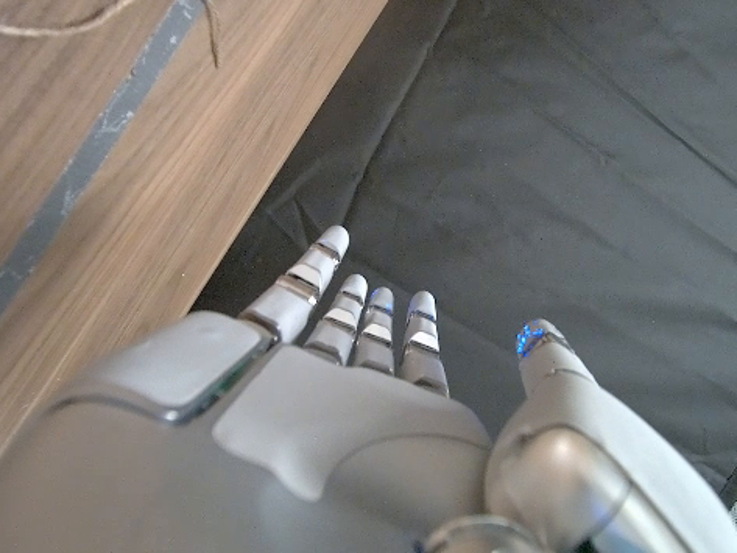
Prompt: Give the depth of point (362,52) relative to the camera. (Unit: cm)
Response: About 47 cm

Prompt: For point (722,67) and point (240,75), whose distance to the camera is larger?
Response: Point (722,67)

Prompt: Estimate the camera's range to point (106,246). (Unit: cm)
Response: About 25 cm

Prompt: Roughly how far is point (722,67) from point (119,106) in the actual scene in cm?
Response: About 74 cm

